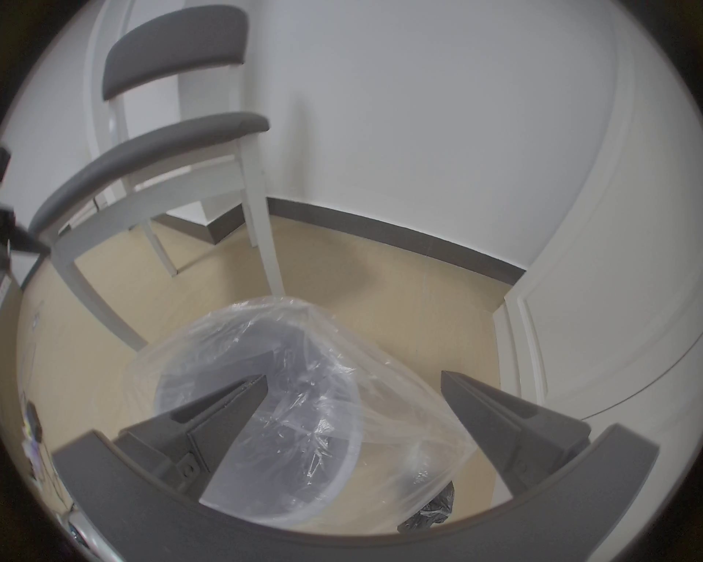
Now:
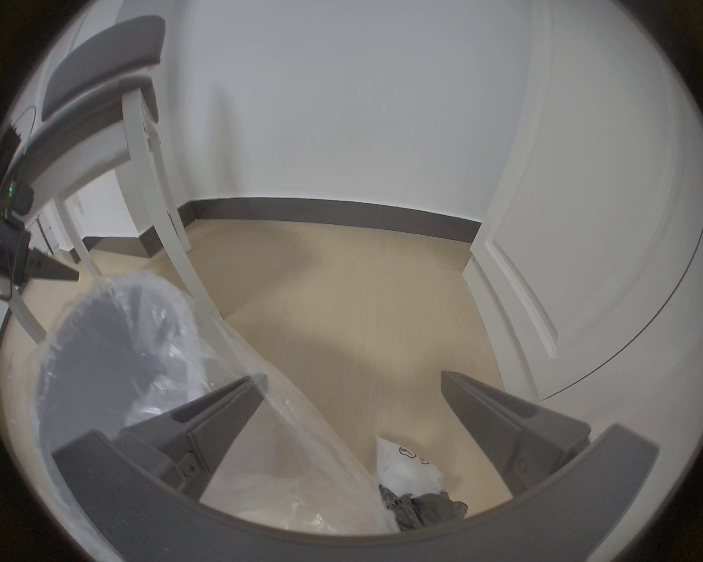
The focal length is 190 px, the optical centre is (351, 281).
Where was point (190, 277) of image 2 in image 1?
[279, 291]
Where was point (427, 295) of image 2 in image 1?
[460, 330]
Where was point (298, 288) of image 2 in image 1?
[356, 304]
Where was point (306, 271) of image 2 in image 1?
[364, 289]
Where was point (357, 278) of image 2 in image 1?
[405, 304]
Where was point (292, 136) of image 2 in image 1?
[367, 160]
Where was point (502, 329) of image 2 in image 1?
[511, 373]
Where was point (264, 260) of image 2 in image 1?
[327, 271]
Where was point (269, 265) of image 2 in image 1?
[332, 277]
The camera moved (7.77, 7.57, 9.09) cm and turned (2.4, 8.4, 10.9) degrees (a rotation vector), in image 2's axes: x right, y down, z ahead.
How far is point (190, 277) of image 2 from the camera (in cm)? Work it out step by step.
Match in image 1: (279, 291)
Lens distortion: too large to triangulate
Estimated depth ≈ 26.1 cm
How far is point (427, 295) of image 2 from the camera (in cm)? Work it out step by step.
Match in image 1: (460, 330)
Lens distortion: too large to triangulate
Estimated depth ≈ 45.3 cm
